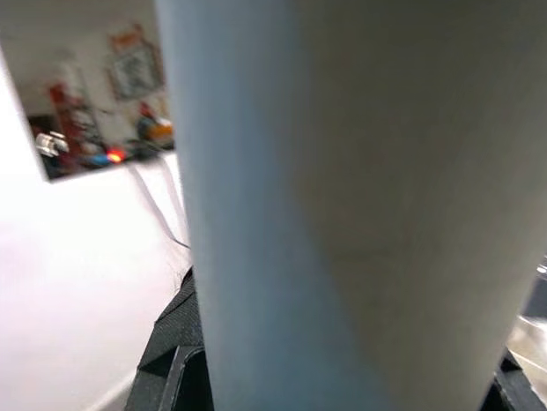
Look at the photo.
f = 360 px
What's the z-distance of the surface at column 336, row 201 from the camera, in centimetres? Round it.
5 centimetres, roughly.
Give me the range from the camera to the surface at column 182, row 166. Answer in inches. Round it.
2 inches, roughly.
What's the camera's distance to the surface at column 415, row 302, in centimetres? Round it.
Close to 5 centimetres.
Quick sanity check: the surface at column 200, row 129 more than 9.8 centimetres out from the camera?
No.
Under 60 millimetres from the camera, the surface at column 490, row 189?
Yes.
